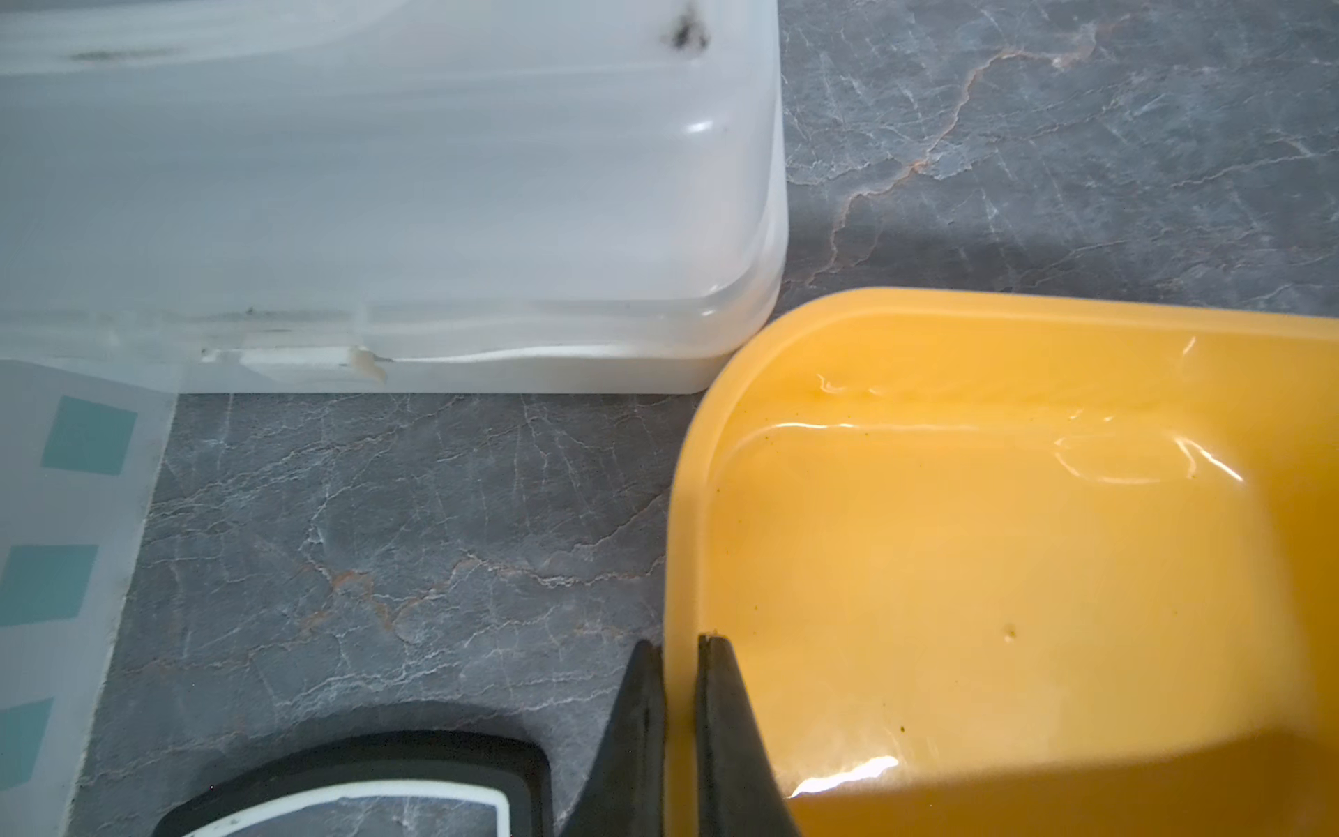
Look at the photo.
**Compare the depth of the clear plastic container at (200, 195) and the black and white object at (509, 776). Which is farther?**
black and white object

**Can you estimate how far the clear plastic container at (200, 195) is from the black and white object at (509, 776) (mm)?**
172

